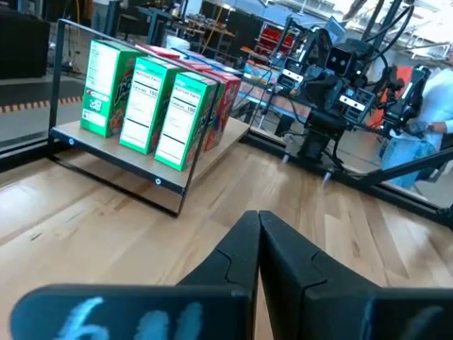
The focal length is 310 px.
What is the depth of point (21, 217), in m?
0.31
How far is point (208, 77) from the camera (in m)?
0.37
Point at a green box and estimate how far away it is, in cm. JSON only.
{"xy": [192, 97], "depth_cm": 37.2}
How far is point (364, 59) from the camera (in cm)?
57.1
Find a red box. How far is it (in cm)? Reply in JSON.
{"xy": [232, 89], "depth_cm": 49.4}
